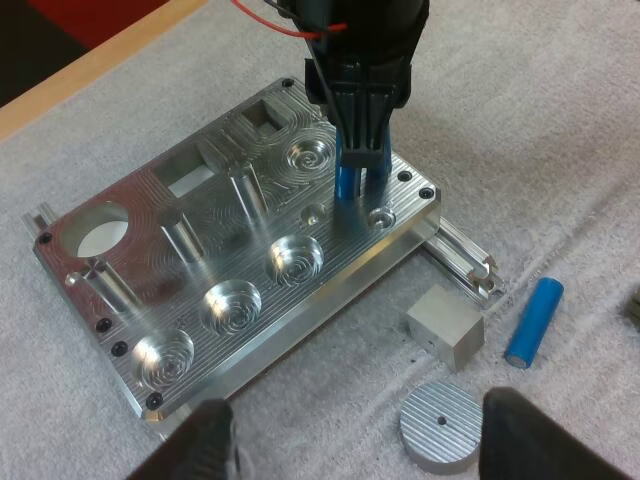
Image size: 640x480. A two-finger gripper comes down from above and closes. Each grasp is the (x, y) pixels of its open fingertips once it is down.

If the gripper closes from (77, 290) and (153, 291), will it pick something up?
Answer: Yes

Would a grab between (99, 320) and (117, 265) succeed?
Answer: Yes

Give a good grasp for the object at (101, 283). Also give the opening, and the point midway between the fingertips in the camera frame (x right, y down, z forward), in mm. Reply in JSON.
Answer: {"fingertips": [[90, 311], [139, 273]], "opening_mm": 38, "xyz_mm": [-140, 27, 395]}

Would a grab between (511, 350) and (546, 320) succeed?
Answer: No

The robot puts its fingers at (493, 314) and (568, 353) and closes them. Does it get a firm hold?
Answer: Yes

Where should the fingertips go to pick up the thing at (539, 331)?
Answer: [[506, 312], [562, 336]]

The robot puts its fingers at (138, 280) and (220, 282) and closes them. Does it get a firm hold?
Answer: No

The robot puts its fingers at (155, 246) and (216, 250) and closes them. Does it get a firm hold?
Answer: Yes

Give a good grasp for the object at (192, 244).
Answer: [[160, 258], [211, 229]]

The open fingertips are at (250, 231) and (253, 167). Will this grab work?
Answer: Yes

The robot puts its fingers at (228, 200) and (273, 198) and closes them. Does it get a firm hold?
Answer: Yes

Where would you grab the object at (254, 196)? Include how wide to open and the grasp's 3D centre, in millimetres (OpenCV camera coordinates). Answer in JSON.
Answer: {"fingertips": [[245, 228], [255, 169]], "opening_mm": 51, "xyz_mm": [-56, -37, 424]}

